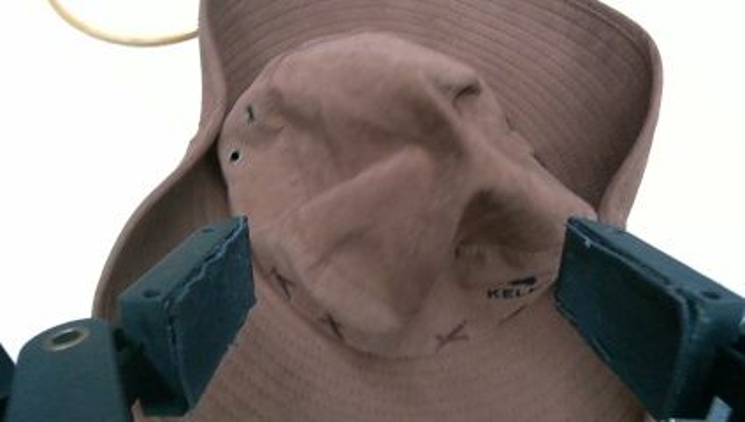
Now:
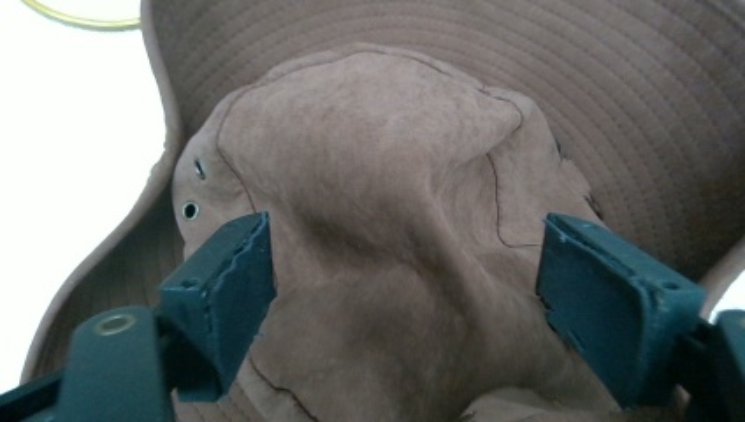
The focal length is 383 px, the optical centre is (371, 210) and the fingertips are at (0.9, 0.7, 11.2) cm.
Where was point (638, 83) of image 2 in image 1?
[557, 72]
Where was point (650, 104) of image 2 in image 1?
[567, 86]
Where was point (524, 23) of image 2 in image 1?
[472, 35]
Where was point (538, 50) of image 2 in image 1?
[484, 54]
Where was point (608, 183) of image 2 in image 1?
[546, 147]
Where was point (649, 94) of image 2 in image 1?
[565, 78]
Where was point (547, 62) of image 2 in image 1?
[492, 62]
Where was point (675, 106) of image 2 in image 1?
[583, 85]
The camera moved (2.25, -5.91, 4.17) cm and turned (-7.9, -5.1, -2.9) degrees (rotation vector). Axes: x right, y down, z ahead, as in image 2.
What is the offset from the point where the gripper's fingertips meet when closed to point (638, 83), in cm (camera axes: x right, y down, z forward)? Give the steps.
Same point in image 1: (557, 72)
Lens distortion: small
Without the rotation = (557, 72) rotated by (7.9, 5.1, 2.9) degrees = (624, 11)
Parallax in y = 11 - 83 = -72 px
Pixels from centre = 11 - 210 = -199 px
Depth = (focal length * move down - pixels from centre * move ahead) / parallax = (383 * (-5.91) - (-199) * 4.17) / (-72) = (-2263.53 - (-829.83)) / (-72) = -1433.7 / (-72) = 19.9 cm
Right of the camera: about 14.0 cm
Down from the camera: about -6.7 cm
Offset = (right, down, depth) - fingertips = (14.0, -6.7, 19.9) - (0.9, 0.7, 11.2) = (13.1, -7.4, 8.7) cm
Is that point where the fingertips would close? no
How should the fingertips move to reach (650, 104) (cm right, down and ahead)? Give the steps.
Same point in image 1: (567, 86)
Lens distortion: small
Without the rotation = (567, 86) rotated by (7.9, 5.1, 2.9) degrees = (634, 28)
Parallax in y = 28 - 104 = -76 px
Pixels from centre = 28 - 210 = -182 px
Depth = (focal length * move down - pixels from centre * move ahead) / parallax = (383 * (-5.91) - (-182) * 4.17) / (-76) = (-2263.53 - (-758.94)) / (-76) = -1504.59 / (-76) = 19.8 cm
Right of the camera: about 14.6 cm
Down from the camera: about -5.5 cm
Offset = (right, down, depth) - fingertips = (14.6, -5.5, 19.8) - (0.9, 0.7, 11.2) = (13.7, -6.2, 8.6) cm
Is that point where the fingertips would close? no
